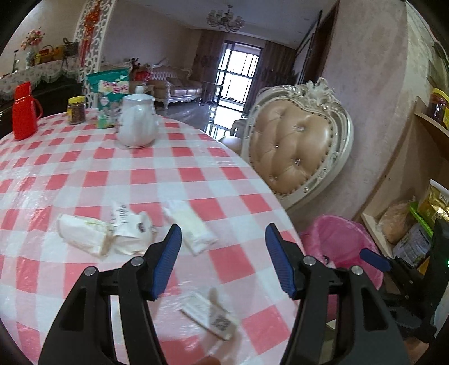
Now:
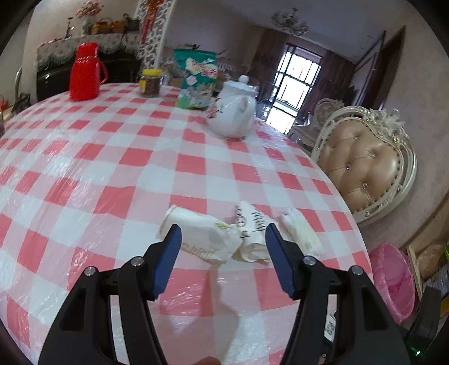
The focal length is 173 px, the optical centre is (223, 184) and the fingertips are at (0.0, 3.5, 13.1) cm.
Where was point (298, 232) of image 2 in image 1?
[178, 222]
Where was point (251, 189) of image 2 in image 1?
[144, 190]
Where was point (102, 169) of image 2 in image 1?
[33, 196]
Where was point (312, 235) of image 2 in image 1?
[196, 223]
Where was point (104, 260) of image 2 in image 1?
[34, 263]
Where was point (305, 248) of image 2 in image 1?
[186, 237]
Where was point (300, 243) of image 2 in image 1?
[181, 232]
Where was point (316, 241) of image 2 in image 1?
[201, 229]
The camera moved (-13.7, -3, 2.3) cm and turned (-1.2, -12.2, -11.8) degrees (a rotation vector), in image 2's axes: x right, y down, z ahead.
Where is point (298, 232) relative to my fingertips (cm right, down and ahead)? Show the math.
Match in image 1: (178, 222)
Lens distortion: too large to triangulate
Estimated depth ≈ 23.8 cm
Right of the camera ≈ 11.3 cm
Down from the camera ≈ 7.2 cm
From the fingertips = (right, down, depth) - fingertips = (11.3, 7.2, 23.8) - (0.0, 3.5, 13.1) = (11.3, 3.7, 10.7) cm
Between the fingers? no
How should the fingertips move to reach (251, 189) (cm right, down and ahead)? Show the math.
Match in image 1: (144, 190)
Lens distortion: too large to triangulate
Estimated depth ≈ 31.8 cm
Right of the camera = (x - centre x) × depth / focal length = (251 - 223) × 31.8 / 173 = 5.1 cm
Down from the camera = (y - centre y) × depth / focal length = (189 - 184) × 31.8 / 173 = 0.9 cm
From the fingertips = (right, down, depth) - fingertips = (5.1, 0.9, 31.8) - (0.0, 3.5, 13.1) = (5.1, -2.6, 18.7) cm
Between the fingers? no
